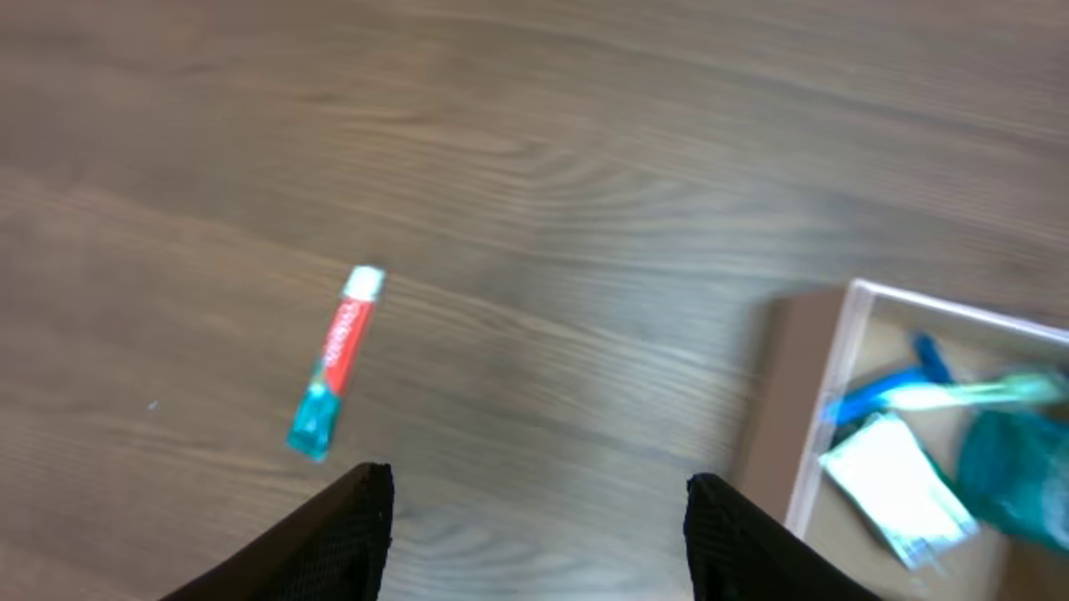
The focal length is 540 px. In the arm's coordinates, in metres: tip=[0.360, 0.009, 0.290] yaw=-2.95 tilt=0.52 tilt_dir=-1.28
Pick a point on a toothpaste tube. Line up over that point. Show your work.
Toothpaste tube: pixel (321, 406)
Spot straight below the gripper: (556, 374)
Error right in the image ≈ -0.173 m
Error up in the image ≈ -0.027 m
Image right, in the arm's axes = (cos(yaw), sin(yaw)) = (cos(-2.95), sin(-2.95)) = (-0.982, -0.190)
Image up, in the arm's axes = (-sin(yaw), cos(yaw)) = (0.190, -0.982)
Move = error right × image right + error up × image up = -0.173 × (-0.982, -0.190) + (-0.027) × (0.190, -0.982) = (0.165, 0.059) m
Target = tip + move = (0.360, 0.009) + (0.165, 0.059) = (0.525, 0.068) m
Distance to move = √(0.165² + 0.059²) = 0.175 m
Lined up before the move (within 0.02 m)? 0.175 ≥ 0.02, so no
